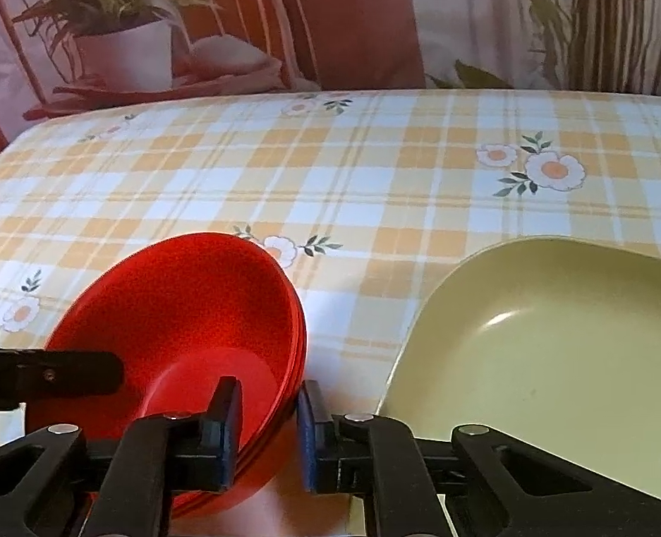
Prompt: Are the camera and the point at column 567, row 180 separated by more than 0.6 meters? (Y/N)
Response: N.

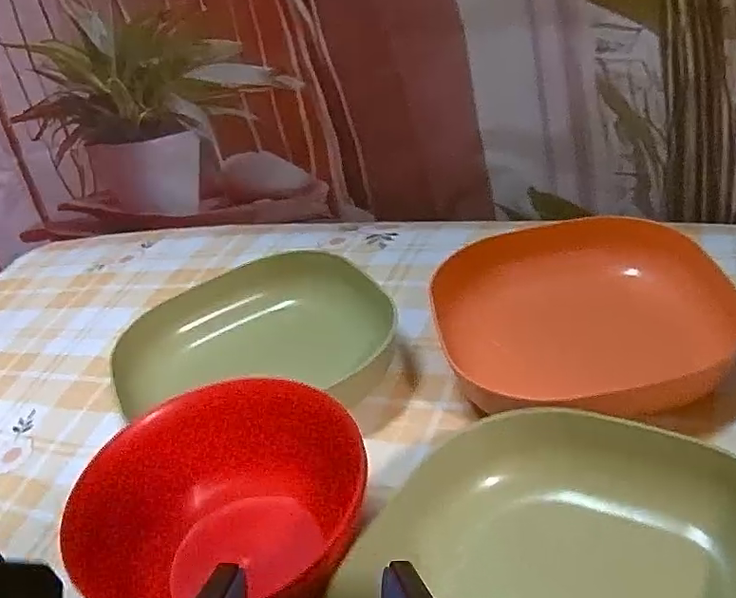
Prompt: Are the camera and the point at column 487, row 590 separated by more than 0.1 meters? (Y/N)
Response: Y.

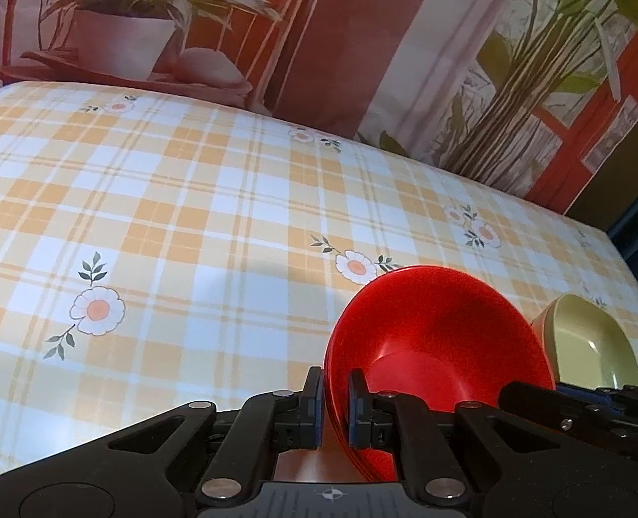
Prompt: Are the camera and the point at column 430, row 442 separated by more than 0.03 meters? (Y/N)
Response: Y.

